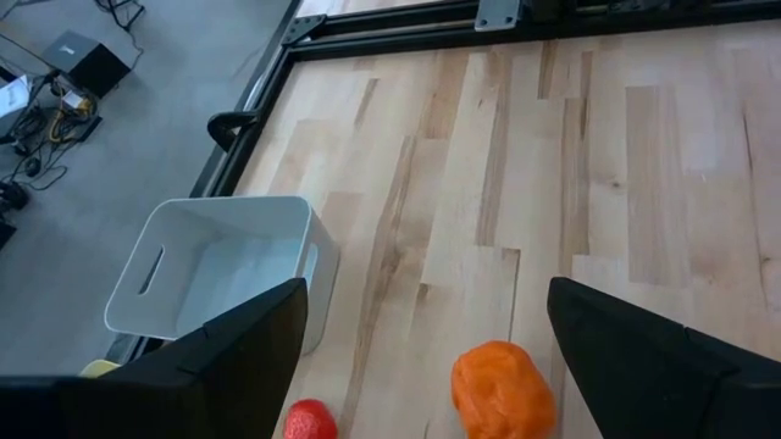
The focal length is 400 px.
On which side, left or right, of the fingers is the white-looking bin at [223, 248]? Left, no doubt.
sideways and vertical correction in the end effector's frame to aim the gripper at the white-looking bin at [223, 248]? It's 0.212 m to the left and 0.130 m down in the gripper's frame.
